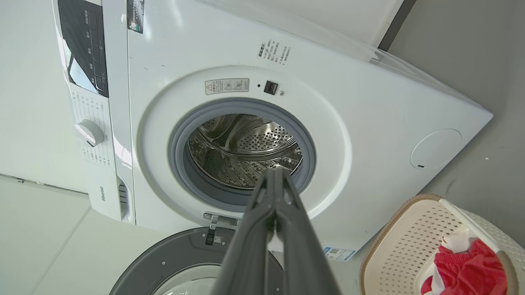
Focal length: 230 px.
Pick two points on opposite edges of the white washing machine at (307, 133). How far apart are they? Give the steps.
Actual span ≈ 81.5 cm
Opposite edges: (68, 94), (452, 157)
Apparent span = sqrt((452 - 68)^2 + (157 - 94)^2) = 389 px
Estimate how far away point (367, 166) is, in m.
0.52
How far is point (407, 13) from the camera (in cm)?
81.1
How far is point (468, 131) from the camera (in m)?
0.47
